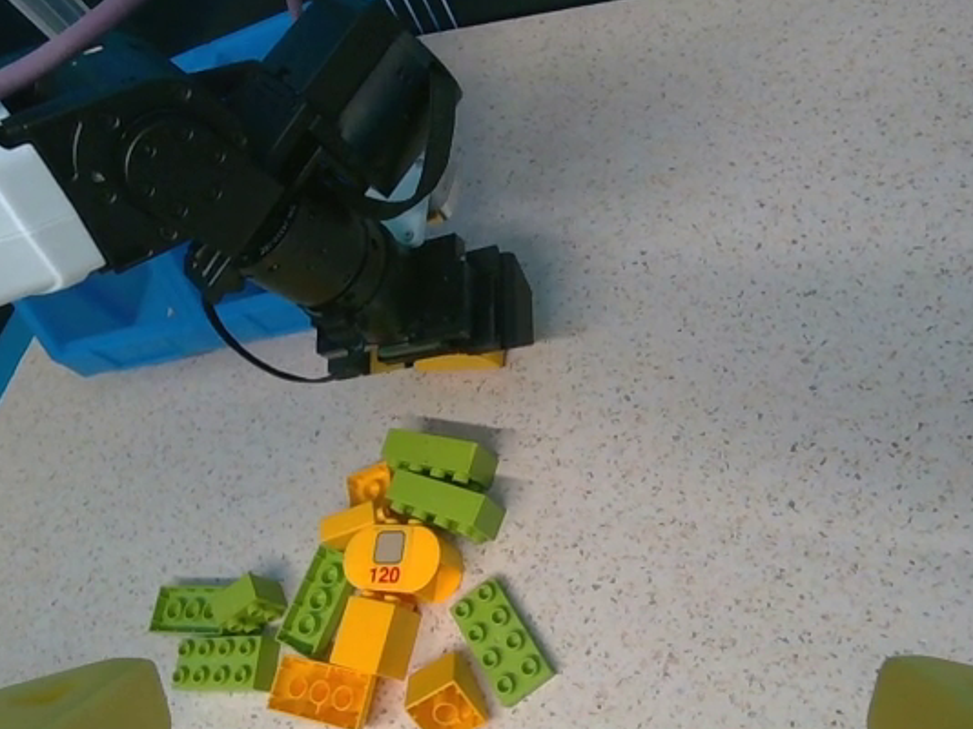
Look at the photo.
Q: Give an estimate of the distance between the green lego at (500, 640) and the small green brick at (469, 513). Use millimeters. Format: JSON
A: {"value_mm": 71}
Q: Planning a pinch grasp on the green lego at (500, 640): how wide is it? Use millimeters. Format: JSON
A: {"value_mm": 31}
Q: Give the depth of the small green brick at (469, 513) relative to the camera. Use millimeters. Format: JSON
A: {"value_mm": 400}
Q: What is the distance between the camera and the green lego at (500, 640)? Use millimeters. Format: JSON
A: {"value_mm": 384}
